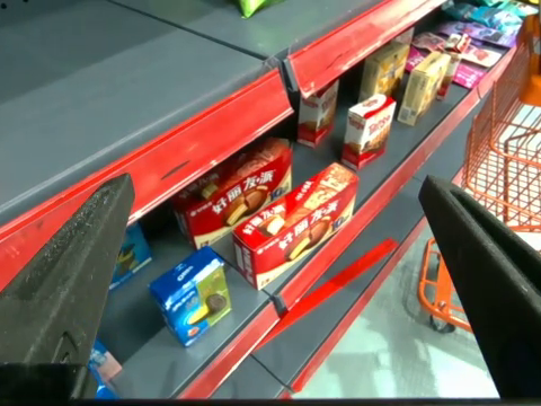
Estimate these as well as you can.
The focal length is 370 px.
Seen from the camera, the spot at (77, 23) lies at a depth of 14.7 in.
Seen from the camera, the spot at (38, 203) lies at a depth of 8.2 in.
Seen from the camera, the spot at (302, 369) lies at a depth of 36.2 in.
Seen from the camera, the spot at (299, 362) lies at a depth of 36.4 in.
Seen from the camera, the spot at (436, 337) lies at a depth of 43.2 in.
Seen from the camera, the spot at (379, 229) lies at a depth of 47.4 in.
